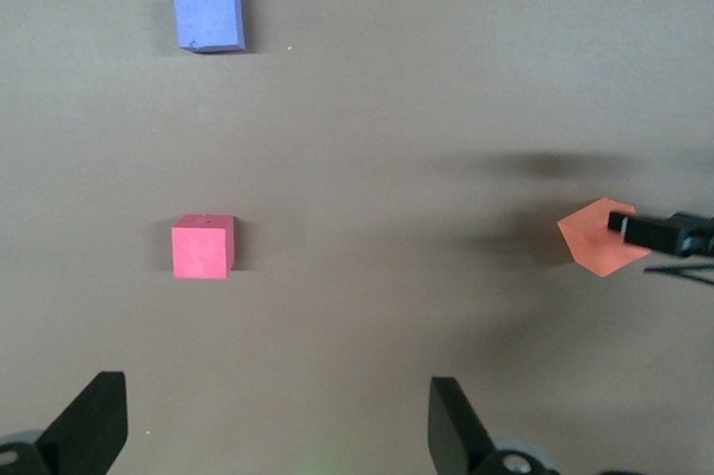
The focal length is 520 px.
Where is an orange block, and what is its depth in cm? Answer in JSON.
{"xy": [596, 248], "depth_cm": 56.8}
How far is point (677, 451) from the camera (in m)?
0.693
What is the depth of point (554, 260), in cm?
63.5
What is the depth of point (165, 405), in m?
0.678
